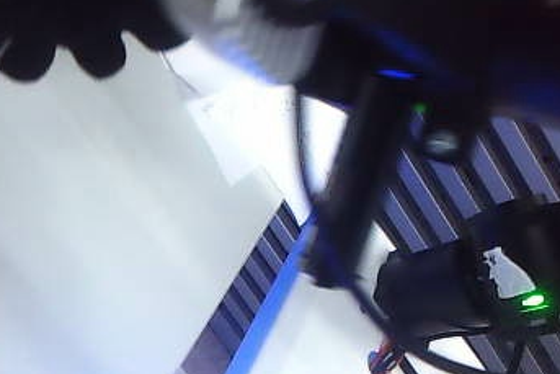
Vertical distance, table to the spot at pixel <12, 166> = 0.000 m
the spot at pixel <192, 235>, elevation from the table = 0.000 m
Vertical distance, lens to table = 0.275 m
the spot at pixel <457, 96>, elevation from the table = 0.207 m
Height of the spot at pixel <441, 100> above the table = 0.203 m
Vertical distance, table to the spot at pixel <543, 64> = 0.228 m
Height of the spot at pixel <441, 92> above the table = 0.204 m
